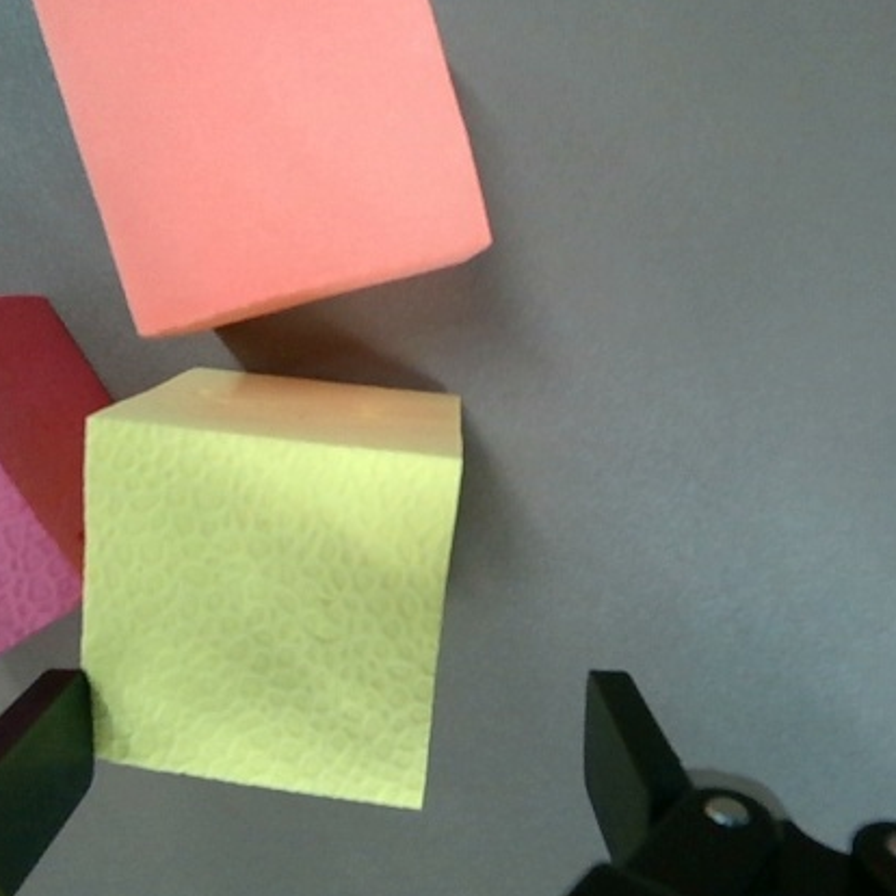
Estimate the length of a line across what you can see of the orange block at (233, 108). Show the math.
Actual size: about 5.9 cm
Endpoints: (82, 149), (443, 51)
Size in pixels = sqrt((443 - 82)^2 + (149 - 51)^2) = 374 px
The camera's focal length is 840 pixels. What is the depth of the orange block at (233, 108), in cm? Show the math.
Depth = focal length * actual size / size in pixels = 840 * 5.9 / 374 = 13.3 cm
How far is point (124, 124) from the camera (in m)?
0.132
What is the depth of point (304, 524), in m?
0.133
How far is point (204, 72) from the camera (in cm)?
13.0
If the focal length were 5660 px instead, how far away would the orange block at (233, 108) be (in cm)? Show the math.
Depth = focal length * actual size / size in pixels = 5660 * 5.9 / 374 = 89.3 cm
